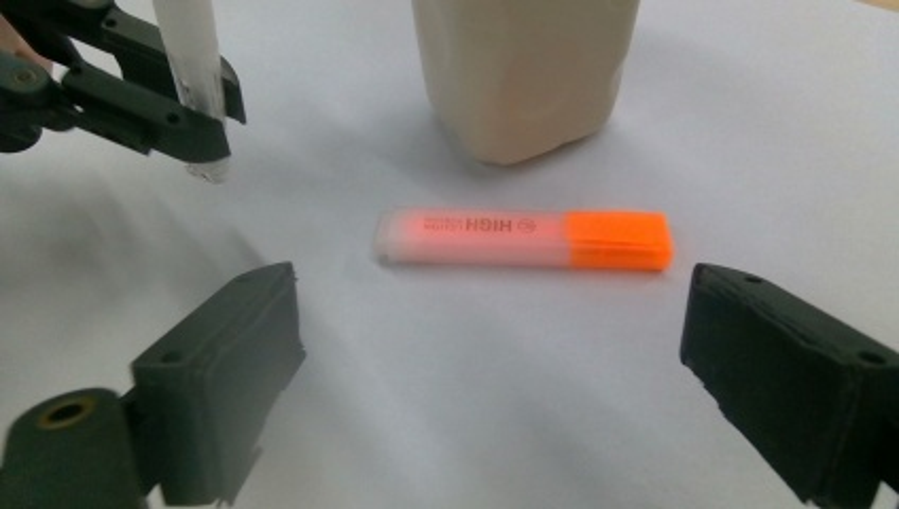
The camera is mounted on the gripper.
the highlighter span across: 0.9 inches
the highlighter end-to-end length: 4.7 inches
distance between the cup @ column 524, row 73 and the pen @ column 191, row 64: 4.6 inches
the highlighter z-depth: 7.3 inches
